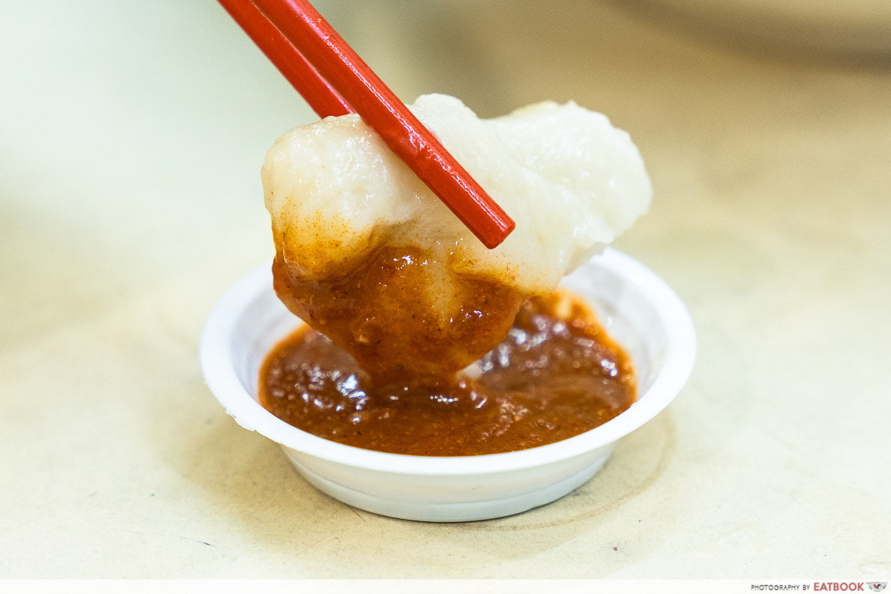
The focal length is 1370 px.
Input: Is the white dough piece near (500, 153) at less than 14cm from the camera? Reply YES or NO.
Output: NO
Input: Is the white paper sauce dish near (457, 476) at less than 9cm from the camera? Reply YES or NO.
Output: NO
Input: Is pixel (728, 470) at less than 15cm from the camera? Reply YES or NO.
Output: NO
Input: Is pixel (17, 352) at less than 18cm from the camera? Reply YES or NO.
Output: NO
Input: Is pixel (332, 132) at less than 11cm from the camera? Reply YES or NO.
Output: NO
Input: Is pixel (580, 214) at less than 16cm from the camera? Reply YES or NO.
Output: NO
